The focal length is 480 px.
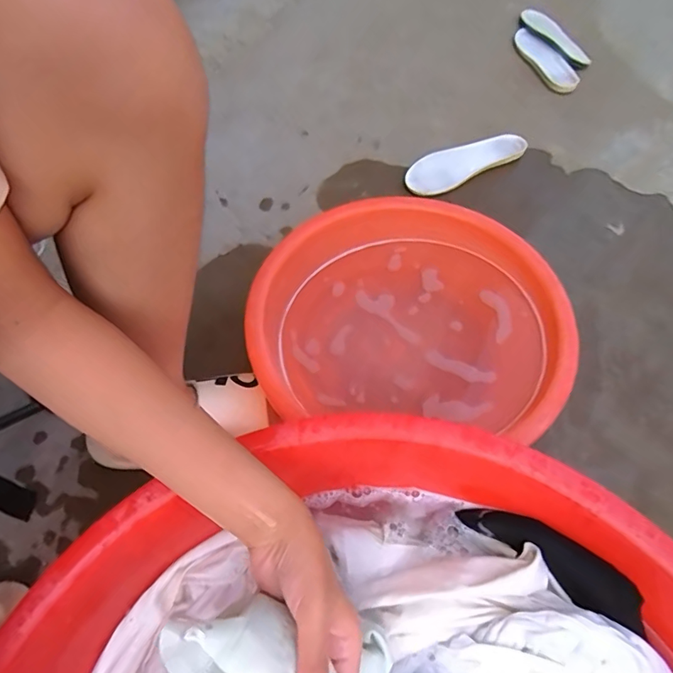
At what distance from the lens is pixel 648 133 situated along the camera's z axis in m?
0.894

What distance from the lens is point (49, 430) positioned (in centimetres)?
58.0

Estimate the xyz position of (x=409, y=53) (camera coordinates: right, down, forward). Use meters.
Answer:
(0.145, -0.564, 0.961)

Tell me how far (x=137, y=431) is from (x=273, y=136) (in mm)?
769

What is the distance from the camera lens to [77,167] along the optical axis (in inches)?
9.75

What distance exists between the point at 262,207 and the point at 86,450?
0.463 m

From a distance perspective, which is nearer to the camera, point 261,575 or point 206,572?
point 261,575

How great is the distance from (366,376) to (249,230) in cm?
35.7

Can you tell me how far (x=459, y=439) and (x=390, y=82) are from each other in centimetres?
76.5

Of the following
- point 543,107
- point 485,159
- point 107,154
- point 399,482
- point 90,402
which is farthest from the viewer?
point 543,107

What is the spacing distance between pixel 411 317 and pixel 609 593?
33.7 centimetres

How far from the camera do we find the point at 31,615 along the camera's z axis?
32.4 centimetres

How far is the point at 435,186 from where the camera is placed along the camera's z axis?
82.3cm

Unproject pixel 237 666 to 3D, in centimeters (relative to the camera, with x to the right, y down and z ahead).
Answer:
(-5.4, 17.9, 25.4)

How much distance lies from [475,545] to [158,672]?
0.272 meters

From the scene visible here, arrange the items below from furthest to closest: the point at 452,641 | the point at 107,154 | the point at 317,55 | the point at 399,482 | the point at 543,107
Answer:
the point at 317,55 > the point at 543,107 > the point at 399,482 > the point at 452,641 > the point at 107,154

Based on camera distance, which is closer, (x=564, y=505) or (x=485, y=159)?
(x=564, y=505)

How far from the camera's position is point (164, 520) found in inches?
14.91

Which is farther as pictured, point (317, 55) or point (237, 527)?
point (317, 55)

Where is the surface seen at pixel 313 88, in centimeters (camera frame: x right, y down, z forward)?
(-4.8, -51.4, 99.4)

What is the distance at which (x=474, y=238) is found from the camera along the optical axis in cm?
61.9

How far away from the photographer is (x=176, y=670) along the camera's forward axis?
0.278 metres

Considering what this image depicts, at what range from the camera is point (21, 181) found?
0.245 m
